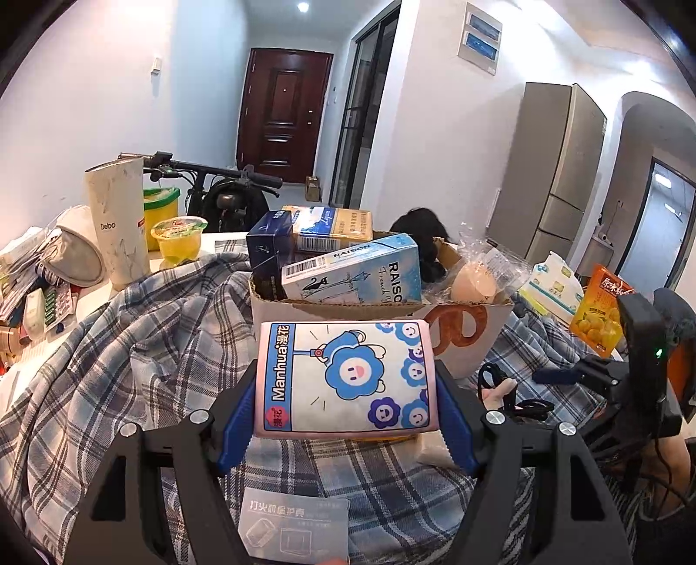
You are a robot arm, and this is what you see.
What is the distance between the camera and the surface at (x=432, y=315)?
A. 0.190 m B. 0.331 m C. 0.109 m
A
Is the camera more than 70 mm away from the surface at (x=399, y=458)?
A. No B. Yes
B
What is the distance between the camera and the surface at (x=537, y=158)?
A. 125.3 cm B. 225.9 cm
A
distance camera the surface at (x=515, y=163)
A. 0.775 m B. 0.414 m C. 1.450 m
C
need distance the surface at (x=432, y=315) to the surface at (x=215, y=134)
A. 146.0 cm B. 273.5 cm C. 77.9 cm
B
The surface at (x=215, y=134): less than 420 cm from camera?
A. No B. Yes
B
